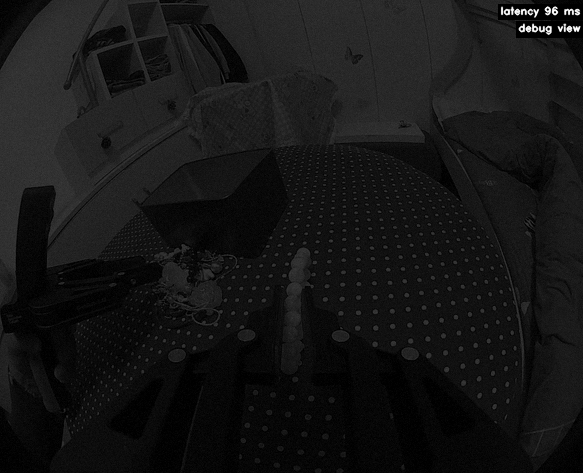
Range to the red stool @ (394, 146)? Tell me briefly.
I'd say 43.2 inches.
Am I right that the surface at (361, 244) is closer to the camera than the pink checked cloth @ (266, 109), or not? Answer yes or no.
Yes.
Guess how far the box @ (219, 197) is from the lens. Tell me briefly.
Estimated at 6.6 inches.
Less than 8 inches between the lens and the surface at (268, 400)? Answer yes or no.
Yes.
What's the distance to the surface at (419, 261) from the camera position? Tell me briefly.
It's roughly 6.2 inches from the lens.
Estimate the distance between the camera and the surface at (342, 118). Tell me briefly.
I'd estimate 55.1 inches.
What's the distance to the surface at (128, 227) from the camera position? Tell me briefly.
13.5 inches, roughly.
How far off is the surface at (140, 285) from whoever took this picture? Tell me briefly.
Close to 6.6 inches.
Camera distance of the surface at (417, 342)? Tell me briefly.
Looks like 4.5 inches.
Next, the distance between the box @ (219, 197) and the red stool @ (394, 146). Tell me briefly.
About 48.3 inches, straight-line.
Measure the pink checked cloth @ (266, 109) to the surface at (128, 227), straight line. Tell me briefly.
28.7 inches
